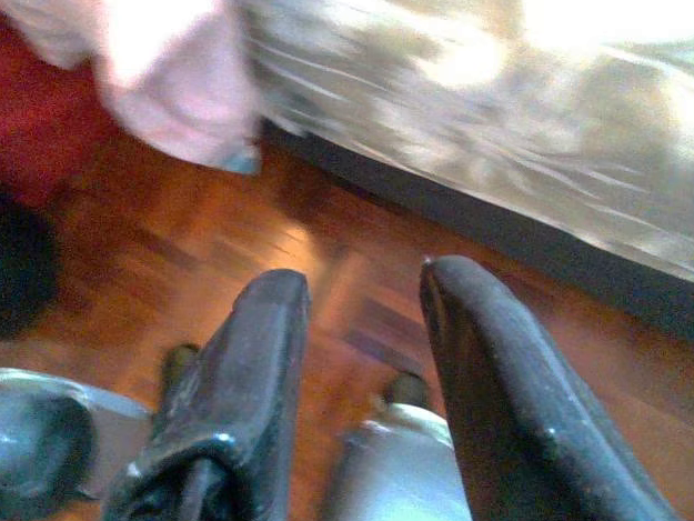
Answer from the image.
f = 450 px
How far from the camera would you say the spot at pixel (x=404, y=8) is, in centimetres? 29.3 centimetres
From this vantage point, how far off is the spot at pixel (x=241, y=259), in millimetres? 712 millimetres
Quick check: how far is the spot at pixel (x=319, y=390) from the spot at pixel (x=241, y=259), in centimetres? 24.0 centimetres
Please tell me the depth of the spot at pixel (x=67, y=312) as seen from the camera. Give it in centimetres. 80.6 centimetres
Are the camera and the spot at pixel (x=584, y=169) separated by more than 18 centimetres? yes
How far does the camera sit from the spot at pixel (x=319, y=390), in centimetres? 68.0 centimetres
